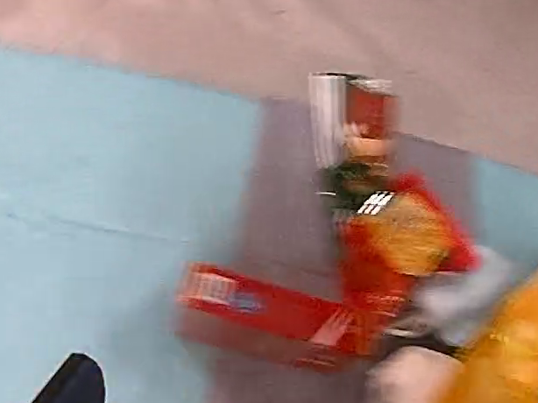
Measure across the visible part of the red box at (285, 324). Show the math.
Real size ≈ 8.2 cm
Endpoints: (178, 296), (357, 343)
Apparent size = √((357 − 178)² + (343 − 296)²) = 185 px
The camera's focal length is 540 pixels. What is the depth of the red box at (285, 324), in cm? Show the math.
Distance from the camera = focal length × real size ÷ apparent size = 540 × 8.2 ÷ 185 = 23.9 cm
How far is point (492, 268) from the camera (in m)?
0.298
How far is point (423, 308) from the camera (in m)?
0.280
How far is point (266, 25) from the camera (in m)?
0.958
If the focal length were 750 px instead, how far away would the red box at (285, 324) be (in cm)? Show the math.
Distance from the camera = focal length × real size ÷ apparent size = 750 × 8.2 ÷ 185 = 33.2 cm
